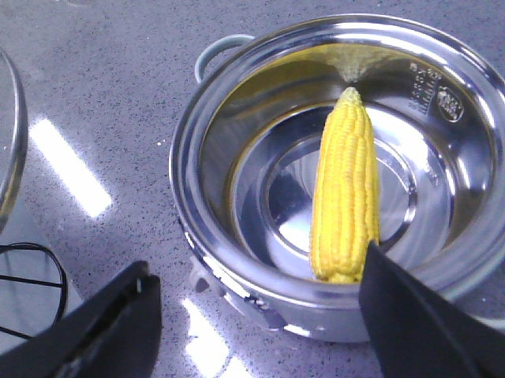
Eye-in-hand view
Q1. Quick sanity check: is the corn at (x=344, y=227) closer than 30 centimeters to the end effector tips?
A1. Yes

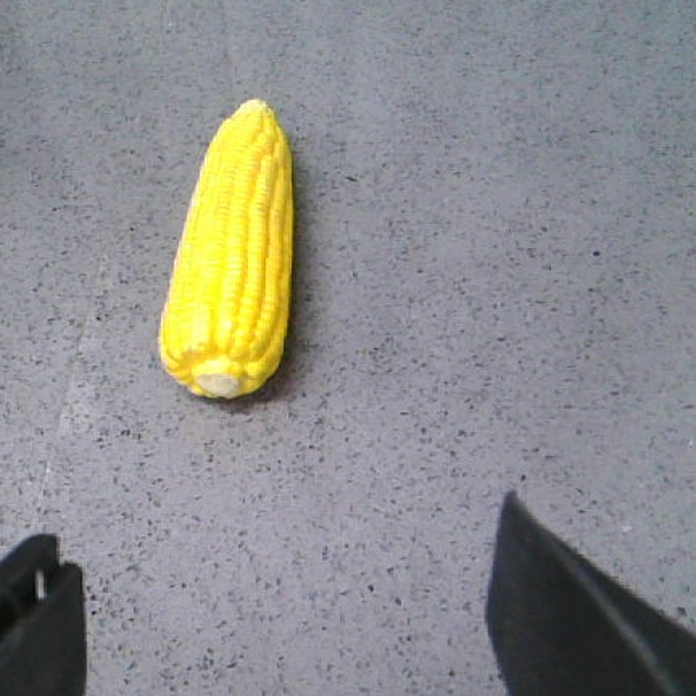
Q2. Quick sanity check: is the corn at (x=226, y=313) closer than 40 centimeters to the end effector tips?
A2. Yes

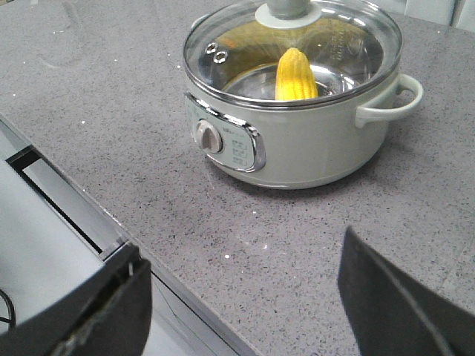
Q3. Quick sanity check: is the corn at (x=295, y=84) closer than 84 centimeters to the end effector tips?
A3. Yes

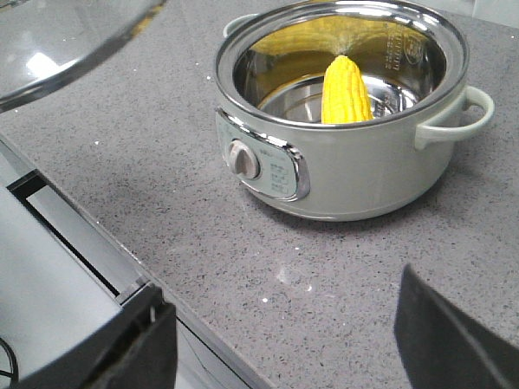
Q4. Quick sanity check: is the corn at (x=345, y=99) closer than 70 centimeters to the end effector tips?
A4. Yes

